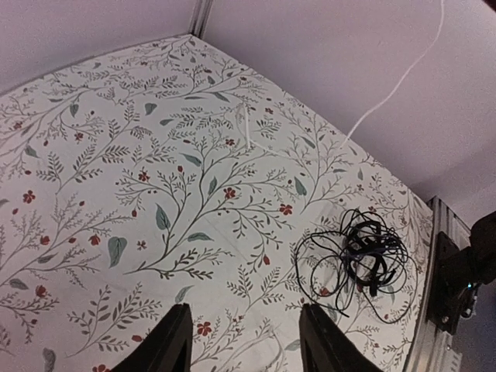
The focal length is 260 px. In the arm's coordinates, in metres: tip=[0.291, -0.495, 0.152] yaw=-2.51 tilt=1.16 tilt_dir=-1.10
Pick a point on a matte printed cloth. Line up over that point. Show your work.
Matte printed cloth: pixel (142, 208)
Going straight down, the gripper lands at: (188, 340)
Gap right in the picture ≈ -0.065 m
Gap up in the picture ≈ 0.130 m
Picture right, in the arm's axes = (cos(yaw), sin(yaw)) = (cos(-2.51), sin(-2.51)) = (-0.807, -0.590)
Picture up, in the arm's axes = (-sin(yaw), cos(yaw)) = (0.590, -0.807)
Move = gap right * picture right + gap up * picture up = -0.065 * (-0.807, -0.590) + 0.130 * (0.590, -0.807) = (0.129, -0.067) m
Target = tip + move = (0.291, -0.495) + (0.129, -0.067) = (0.420, -0.562) m
Distance to move = sqrt(0.129^2 + (-0.067)^2) = 0.145 m
Lined up to begin with (within 0.02 m)? 0.145 >= 0.02, so no
